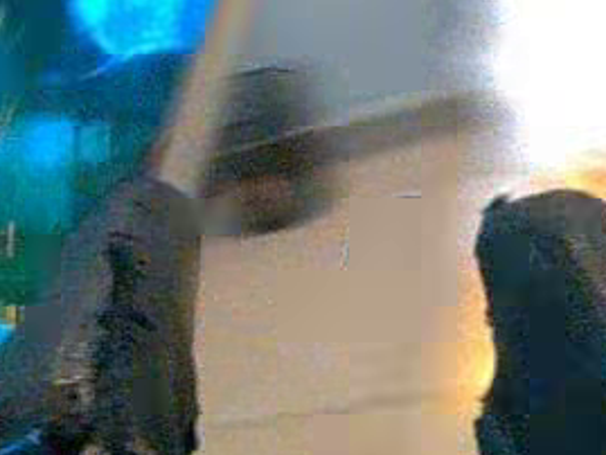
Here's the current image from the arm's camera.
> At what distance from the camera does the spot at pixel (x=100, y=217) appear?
8.8 cm
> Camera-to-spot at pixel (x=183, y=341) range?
8.5 cm
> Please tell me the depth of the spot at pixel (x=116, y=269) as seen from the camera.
7.9 cm
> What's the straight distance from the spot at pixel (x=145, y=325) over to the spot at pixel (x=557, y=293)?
3.6 cm
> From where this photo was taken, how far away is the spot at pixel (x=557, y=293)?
8.2 cm
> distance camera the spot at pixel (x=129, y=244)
8.3 cm
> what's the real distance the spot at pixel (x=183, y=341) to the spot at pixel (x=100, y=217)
1.4 cm
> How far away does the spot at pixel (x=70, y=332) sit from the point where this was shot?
7.0 cm
